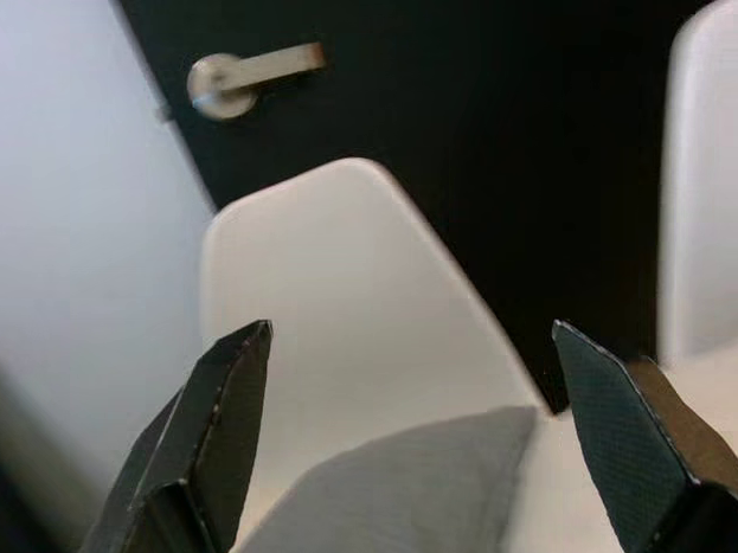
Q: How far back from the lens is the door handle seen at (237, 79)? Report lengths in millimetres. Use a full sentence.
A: The estimated depth of the door handle seen at (237, 79) from the camera is 528 millimetres.
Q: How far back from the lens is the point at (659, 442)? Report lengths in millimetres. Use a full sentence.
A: The estimated depth of the point at (659, 442) from the camera is 71 millimetres.
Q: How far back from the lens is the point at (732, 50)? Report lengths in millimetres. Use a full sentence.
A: The estimated depth of the point at (732, 50) from the camera is 390 millimetres.
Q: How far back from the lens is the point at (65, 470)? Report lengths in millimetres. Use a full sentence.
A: The estimated depth of the point at (65, 470) from the camera is 830 millimetres.
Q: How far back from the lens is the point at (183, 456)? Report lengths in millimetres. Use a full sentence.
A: The estimated depth of the point at (183, 456) from the camera is 69 millimetres.
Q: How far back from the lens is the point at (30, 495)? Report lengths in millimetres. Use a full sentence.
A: The estimated depth of the point at (30, 495) from the camera is 841 millimetres.
